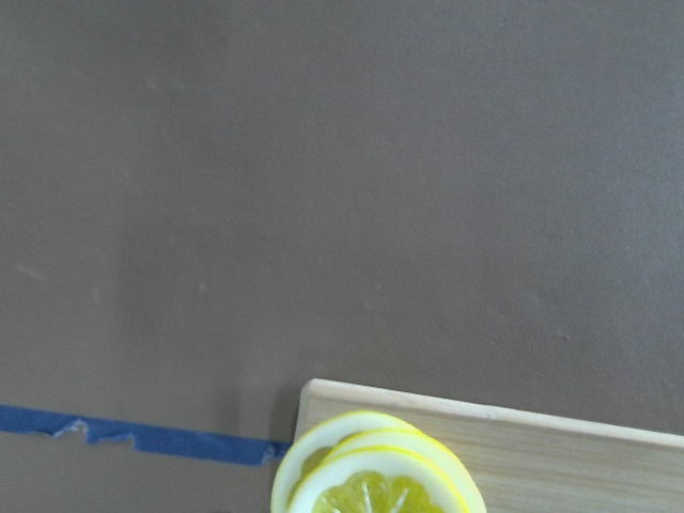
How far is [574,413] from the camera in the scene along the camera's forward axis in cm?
18.4

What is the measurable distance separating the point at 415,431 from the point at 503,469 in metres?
0.046

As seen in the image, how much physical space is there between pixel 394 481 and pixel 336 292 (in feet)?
0.250

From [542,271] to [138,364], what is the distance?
16.2 cm

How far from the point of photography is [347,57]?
20.6 centimetres

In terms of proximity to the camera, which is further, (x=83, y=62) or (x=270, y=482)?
(x=83, y=62)

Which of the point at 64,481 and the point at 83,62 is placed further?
the point at 83,62

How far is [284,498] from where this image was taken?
0.152 m

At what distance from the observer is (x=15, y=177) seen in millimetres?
207

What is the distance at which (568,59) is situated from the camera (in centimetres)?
20.1

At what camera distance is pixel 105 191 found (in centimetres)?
20.4

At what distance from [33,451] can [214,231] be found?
0.365 feet

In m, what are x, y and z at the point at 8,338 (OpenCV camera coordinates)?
(-0.136, 0.034, 0.199)

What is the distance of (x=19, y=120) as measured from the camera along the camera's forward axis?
0.691 ft

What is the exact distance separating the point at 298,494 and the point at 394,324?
0.072m

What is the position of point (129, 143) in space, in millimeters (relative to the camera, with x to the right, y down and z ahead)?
(-89, -46, 206)

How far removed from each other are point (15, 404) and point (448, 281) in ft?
0.585

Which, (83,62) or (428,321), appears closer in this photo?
(428,321)

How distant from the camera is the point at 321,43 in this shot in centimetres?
20.8

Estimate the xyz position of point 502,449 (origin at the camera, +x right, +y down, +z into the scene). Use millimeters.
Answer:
(57, 70, 178)

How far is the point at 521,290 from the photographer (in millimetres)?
191
